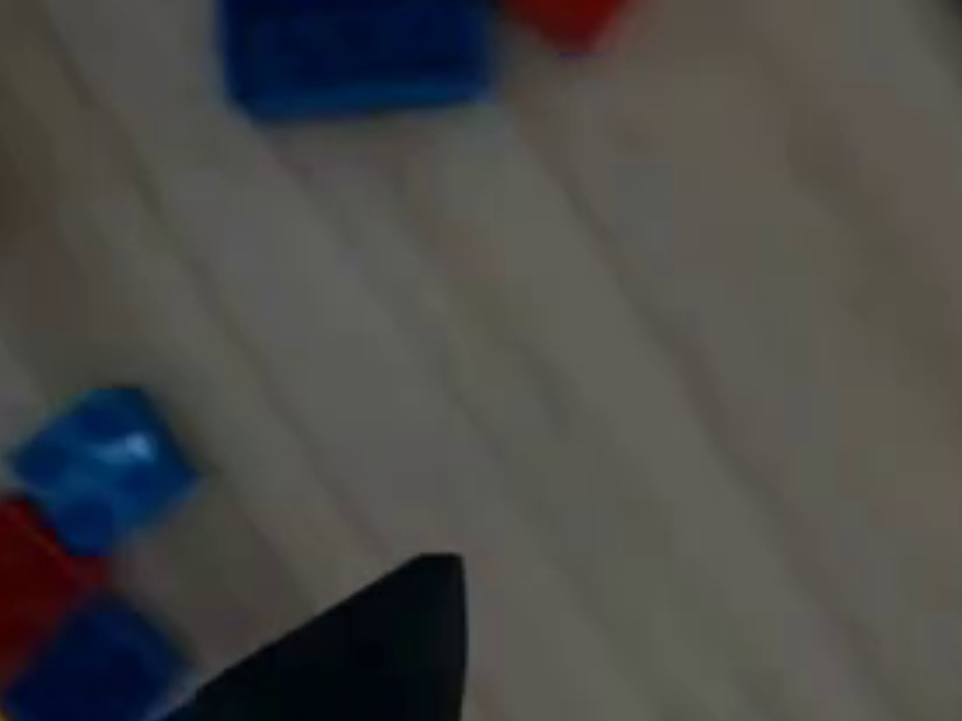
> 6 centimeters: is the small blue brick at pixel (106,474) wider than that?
No.
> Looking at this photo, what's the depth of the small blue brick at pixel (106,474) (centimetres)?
28.1 centimeters.
